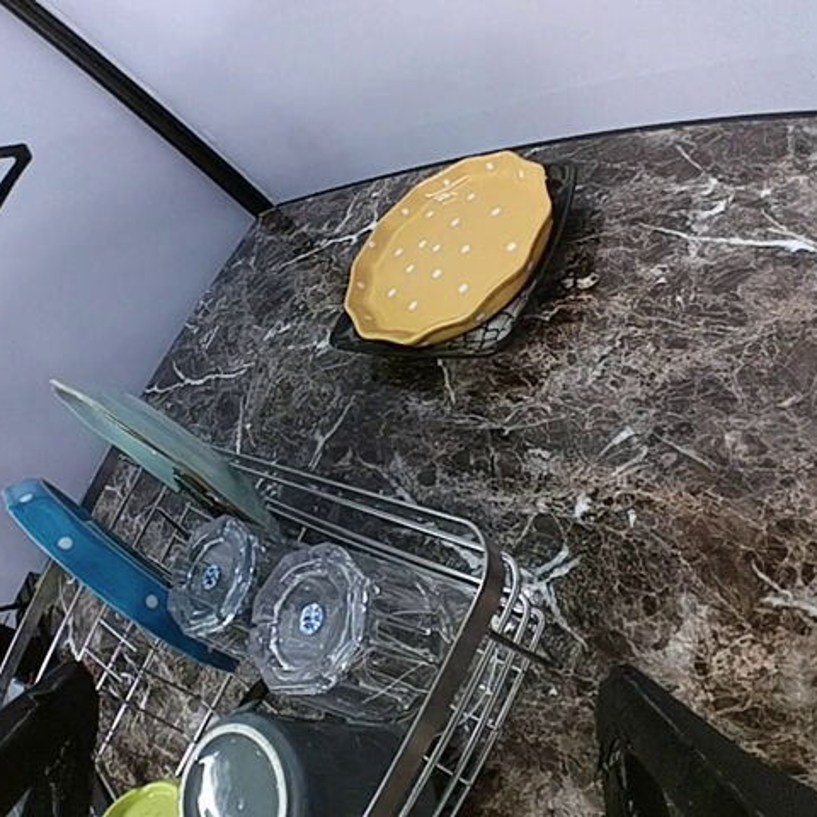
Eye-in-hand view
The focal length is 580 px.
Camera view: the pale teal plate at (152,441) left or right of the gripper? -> left
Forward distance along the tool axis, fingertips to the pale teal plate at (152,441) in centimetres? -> 19.7 centimetres
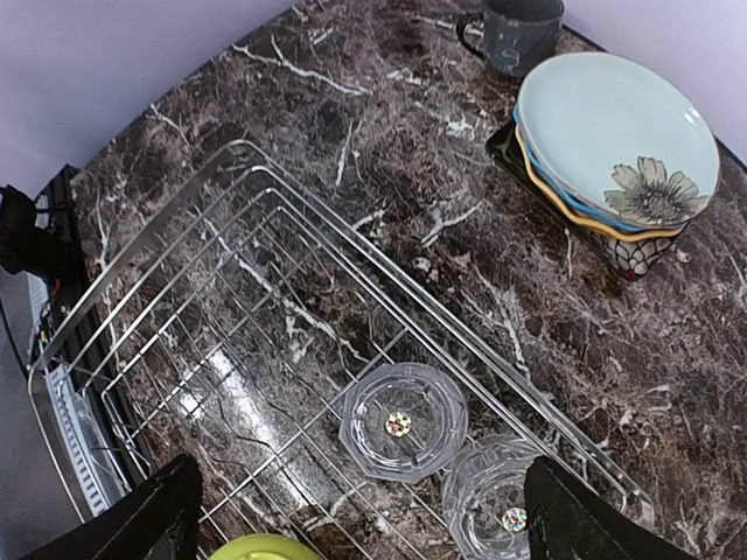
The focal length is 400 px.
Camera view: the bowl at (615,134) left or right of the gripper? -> right
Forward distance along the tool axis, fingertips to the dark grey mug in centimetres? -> 34.3 centimetres
